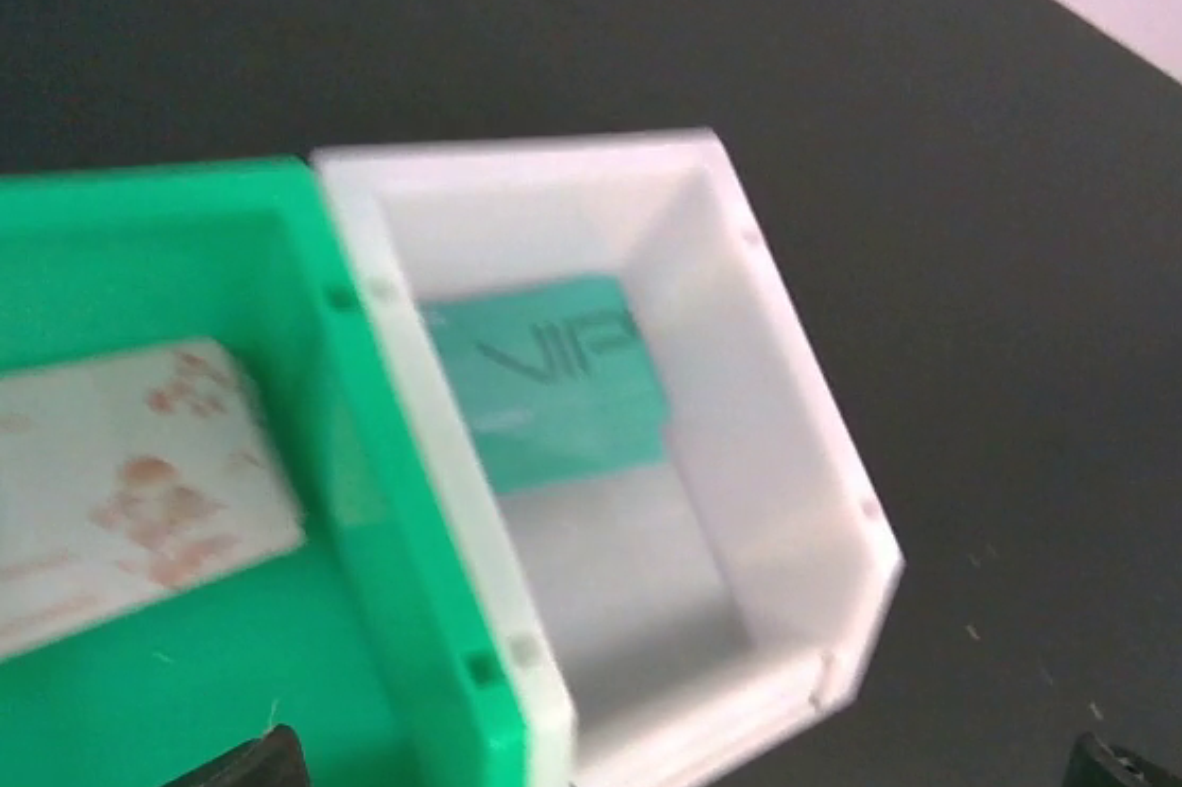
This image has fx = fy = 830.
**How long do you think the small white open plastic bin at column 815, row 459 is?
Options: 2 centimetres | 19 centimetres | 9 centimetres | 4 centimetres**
19 centimetres

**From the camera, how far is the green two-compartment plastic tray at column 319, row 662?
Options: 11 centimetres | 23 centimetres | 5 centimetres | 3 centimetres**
23 centimetres

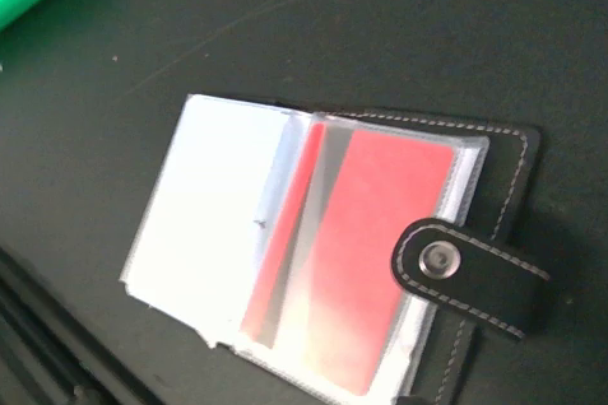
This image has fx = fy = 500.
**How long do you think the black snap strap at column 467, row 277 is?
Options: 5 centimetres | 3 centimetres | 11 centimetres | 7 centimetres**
5 centimetres

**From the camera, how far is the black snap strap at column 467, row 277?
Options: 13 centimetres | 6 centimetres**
13 centimetres

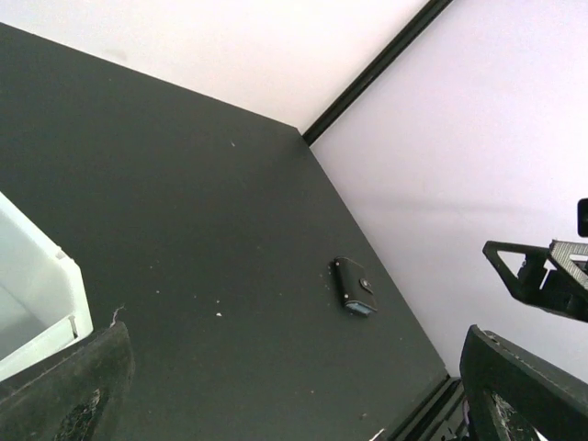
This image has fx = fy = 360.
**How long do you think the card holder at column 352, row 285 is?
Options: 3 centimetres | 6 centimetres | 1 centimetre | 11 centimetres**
11 centimetres

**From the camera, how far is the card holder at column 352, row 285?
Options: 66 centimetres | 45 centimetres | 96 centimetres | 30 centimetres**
66 centimetres

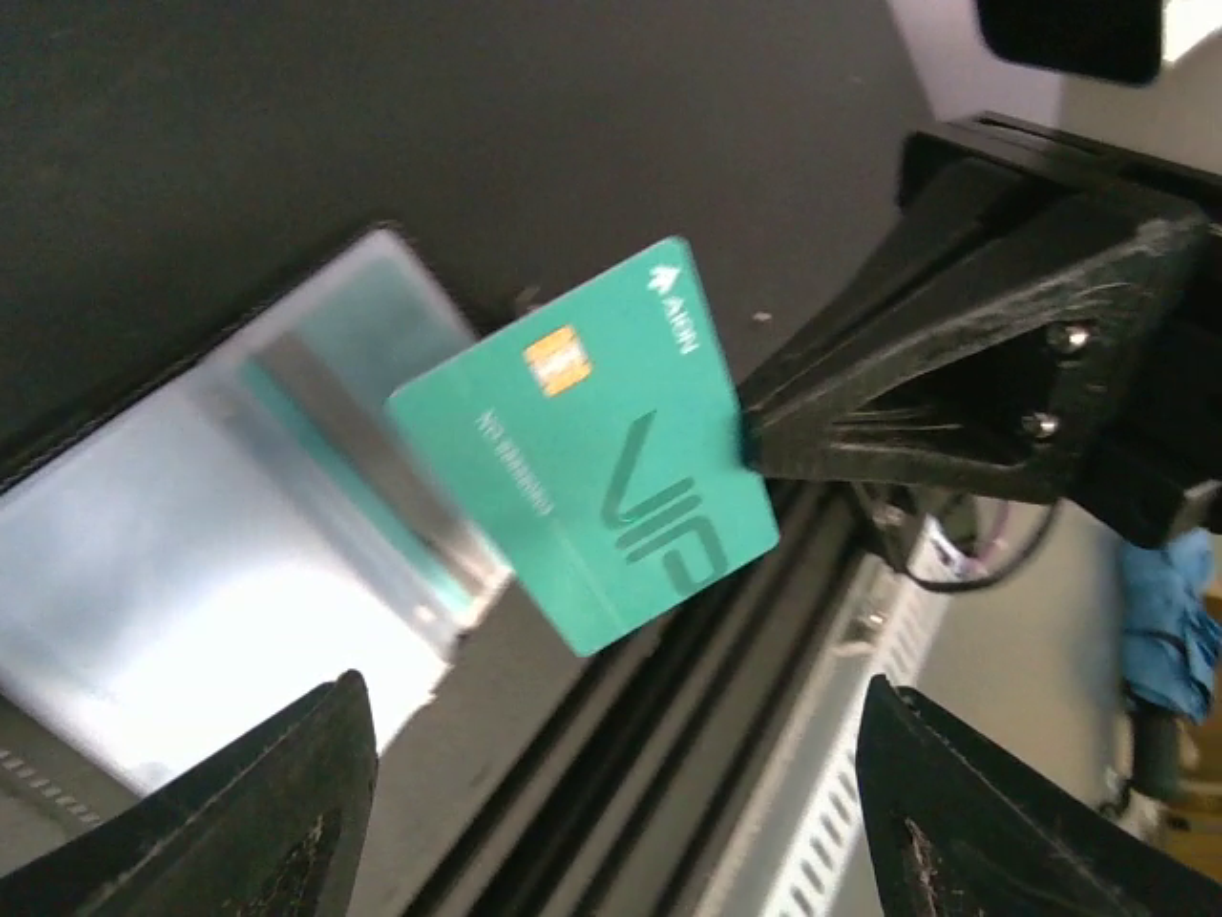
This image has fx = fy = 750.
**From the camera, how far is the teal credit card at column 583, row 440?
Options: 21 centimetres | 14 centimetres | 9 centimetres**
14 centimetres

